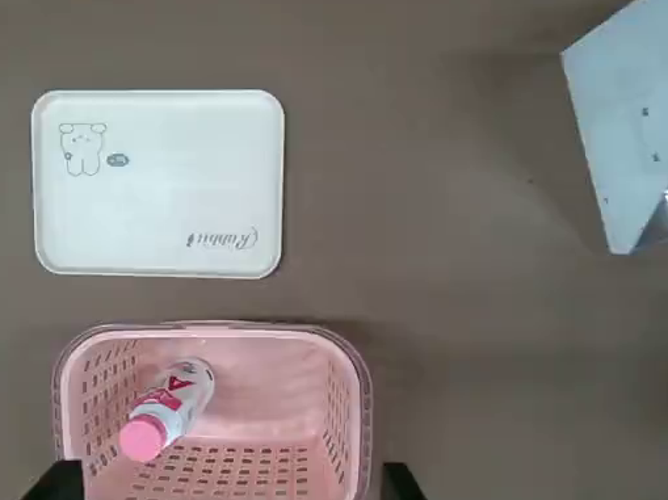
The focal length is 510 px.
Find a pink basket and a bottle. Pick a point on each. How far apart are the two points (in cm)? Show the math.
Pink basket: at (276, 456), depth ≈ 61.2 cm
Bottle: at (162, 415), depth ≈ 47.3 cm
Difference in the image plane ≈ 13.5 cm
Depth difference = 61.2 − 47.3 = 13.9 cm
Total distance = √(difference in the image plane² + depth difference²) = √(13.5² + 13.9²) = 19.4 cm
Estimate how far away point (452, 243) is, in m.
0.605
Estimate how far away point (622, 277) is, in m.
0.594
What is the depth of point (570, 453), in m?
0.623
